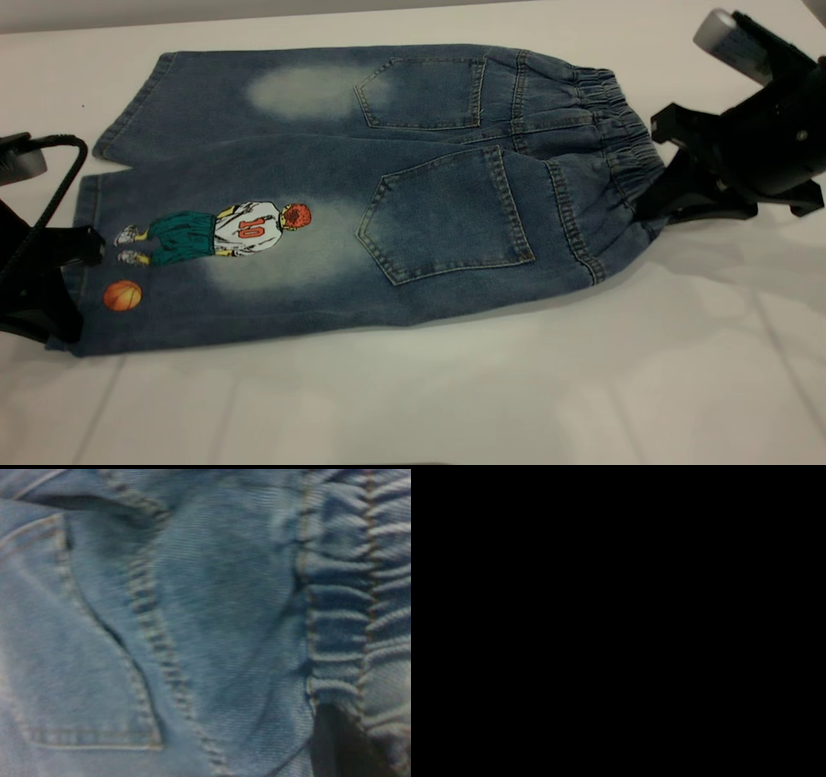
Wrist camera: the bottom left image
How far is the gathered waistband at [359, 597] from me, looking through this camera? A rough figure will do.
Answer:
The depth of the gathered waistband at [359, 597] is 11 centimetres.
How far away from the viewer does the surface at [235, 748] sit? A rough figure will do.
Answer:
The surface at [235, 748] lies at roughly 14 centimetres from the camera.
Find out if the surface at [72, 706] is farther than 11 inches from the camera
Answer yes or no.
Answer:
no
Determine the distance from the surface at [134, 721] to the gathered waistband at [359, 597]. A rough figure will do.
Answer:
The surface at [134, 721] and the gathered waistband at [359, 597] are 12 centimetres apart.
